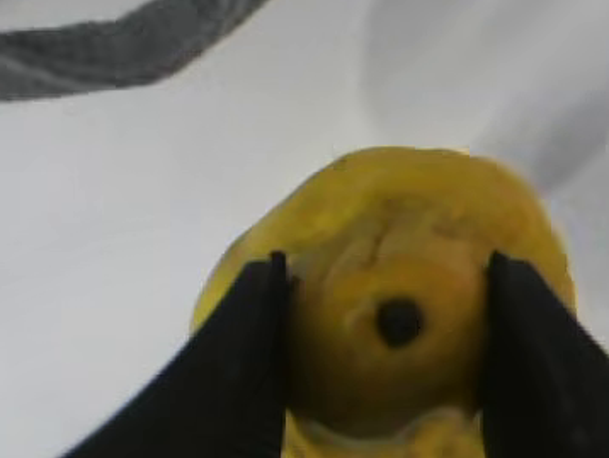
Quick one: depth of the pear at pixel (385, 351)? Tell me briefly. Answer: Around 0.106 m.
Between the spot at pixel (233, 414) and the spot at pixel (36, 368), which is further from where the shot was taken? Answer in a sentence. Answer: It's the spot at pixel (36, 368).
How far into the scene is the spot at pixel (247, 121), counting from the camera? Answer in a sentence. Answer: I'd say 0.233 m.
How far is the pear at pixel (385, 351) located from the spot at pixel (233, 414)? Tell me briefly. Answer: Just about 0.029 m.
Based on this photo, what's the distance between the spot at pixel (603, 177) and the spot at pixel (247, 121)? Tell me briefly. Answer: 0.097 m or so.
